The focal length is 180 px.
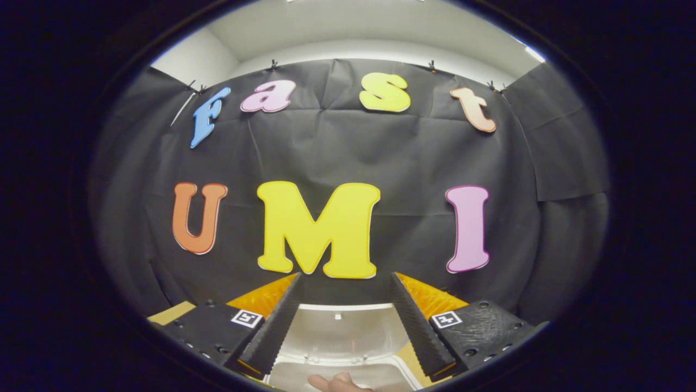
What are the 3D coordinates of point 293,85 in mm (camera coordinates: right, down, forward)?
(-225, -528, 516)

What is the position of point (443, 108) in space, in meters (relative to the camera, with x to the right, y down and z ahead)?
(0.361, -0.406, 0.498)

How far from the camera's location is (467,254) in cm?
40.7

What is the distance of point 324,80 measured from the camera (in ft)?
1.711

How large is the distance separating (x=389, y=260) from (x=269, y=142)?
533 millimetres

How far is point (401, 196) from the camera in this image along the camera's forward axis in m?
0.460

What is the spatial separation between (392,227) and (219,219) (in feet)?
1.749

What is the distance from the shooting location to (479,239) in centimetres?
40.8

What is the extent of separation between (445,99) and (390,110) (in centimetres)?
26.9

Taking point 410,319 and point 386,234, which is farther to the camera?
point 386,234

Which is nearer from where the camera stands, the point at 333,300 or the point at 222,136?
the point at 333,300

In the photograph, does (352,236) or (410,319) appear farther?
(352,236)

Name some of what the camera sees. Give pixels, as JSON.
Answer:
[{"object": "lid", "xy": [342, 329]}]

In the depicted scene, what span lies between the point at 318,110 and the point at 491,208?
683 millimetres

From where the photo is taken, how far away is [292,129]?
48.6cm

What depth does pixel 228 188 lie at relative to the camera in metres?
0.456

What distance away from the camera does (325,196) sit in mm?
458

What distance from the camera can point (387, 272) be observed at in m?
0.432
